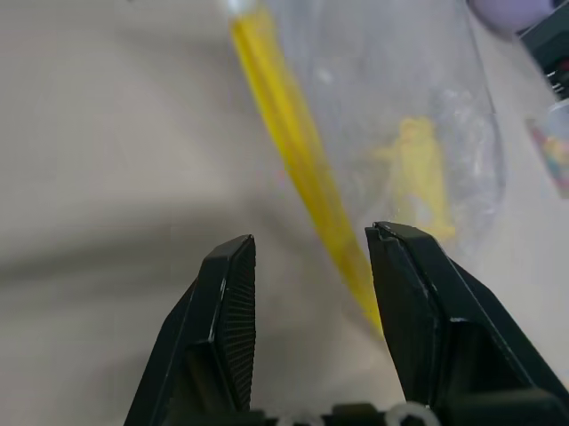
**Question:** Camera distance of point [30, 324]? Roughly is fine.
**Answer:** Approximately 81 millimetres

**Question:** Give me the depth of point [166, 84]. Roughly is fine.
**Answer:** Approximately 132 millimetres

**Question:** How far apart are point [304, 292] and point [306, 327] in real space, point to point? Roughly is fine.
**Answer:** Approximately 11 millimetres

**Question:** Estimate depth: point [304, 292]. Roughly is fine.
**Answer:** Approximately 118 millimetres

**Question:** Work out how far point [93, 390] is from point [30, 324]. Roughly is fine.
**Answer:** Approximately 22 millimetres

